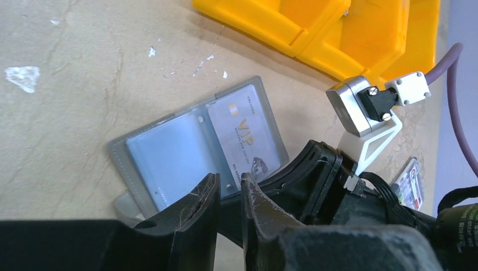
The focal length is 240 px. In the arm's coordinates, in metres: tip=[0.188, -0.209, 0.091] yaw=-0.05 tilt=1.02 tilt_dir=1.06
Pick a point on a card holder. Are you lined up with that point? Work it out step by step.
Card holder: at (166, 154)
Going straight down, the gripper lands at: (184, 169)
Offset right in the picture ≈ -0.017 m
Offset up in the picture ≈ 0.013 m
Picture right, in the arm's axes = (cos(yaw), sin(yaw)) = (cos(-0.05), sin(-0.05)) = (0.999, -0.050)
Picture up, in the arm's axes = (-sin(yaw), cos(yaw)) = (0.050, 0.999)
Move = offset right × picture right + offset up × picture up = -0.017 × (0.999, -0.050) + 0.013 × (0.050, 0.999) = (-0.016, 0.014) m
Target = tip + move = (0.188, -0.209) + (-0.016, 0.014) = (0.172, -0.195) m
Distance to move = √((-0.016)² + 0.014²) = 0.021 m
Lined up (within 0.02 m)? 0.021 ≥ 0.02, so no
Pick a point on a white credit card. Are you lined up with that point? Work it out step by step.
White credit card: at (236, 112)
Going straight down, the gripper lands at: (184, 169)
Offset right in the picture ≈ 0.050 m
Offset up in the picture ≈ 0.053 m
Picture right, in the arm's axes = (cos(yaw), sin(yaw)) = (cos(-0.05), sin(-0.05)) = (0.999, -0.050)
Picture up, in the arm's axes = (-sin(yaw), cos(yaw)) = (0.050, 0.999)
Move = offset right × picture right + offset up × picture up = 0.050 × (0.999, -0.050) + 0.053 × (0.050, 0.999) = (0.053, 0.050) m
Target = tip + move = (0.188, -0.209) + (0.053, 0.050) = (0.241, -0.159) m
Distance to move = √(0.053² + 0.050²) = 0.073 m
Lined up (within 0.02 m)? 0.073 ≥ 0.02, so no
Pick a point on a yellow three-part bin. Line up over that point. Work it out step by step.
Yellow three-part bin: at (369, 38)
Going straight down, the gripper lands at: (184, 169)
Offset right in the picture ≈ 0.226 m
Offset up in the picture ≈ 0.159 m
Picture right, in the arm's axes = (cos(yaw), sin(yaw)) = (cos(-0.05), sin(-0.05)) = (0.999, -0.050)
Picture up, in the arm's axes = (-sin(yaw), cos(yaw)) = (0.050, 0.999)
Move = offset right × picture right + offset up × picture up = 0.226 × (0.999, -0.050) + 0.159 × (0.050, 0.999) = (0.234, 0.148) m
Target = tip + move = (0.188, -0.209) + (0.234, 0.148) = (0.422, -0.061) m
Distance to move = √(0.234² + 0.148²) = 0.277 m
Lined up before the move (within 0.02 m)? 0.277 ≥ 0.02, so no
